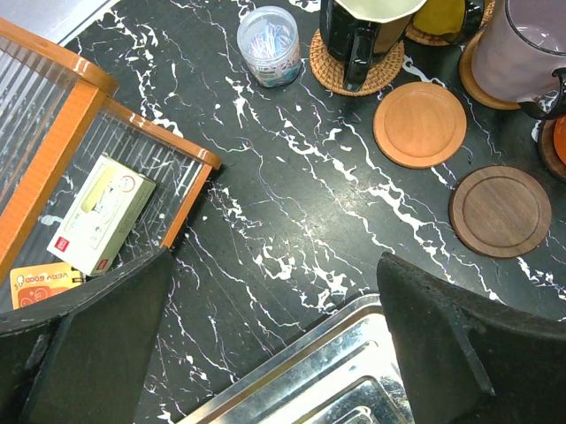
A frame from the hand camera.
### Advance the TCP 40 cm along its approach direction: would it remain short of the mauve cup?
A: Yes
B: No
B

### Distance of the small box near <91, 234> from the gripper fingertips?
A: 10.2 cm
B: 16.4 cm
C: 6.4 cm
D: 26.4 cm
D

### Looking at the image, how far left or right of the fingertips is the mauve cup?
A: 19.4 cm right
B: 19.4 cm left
A

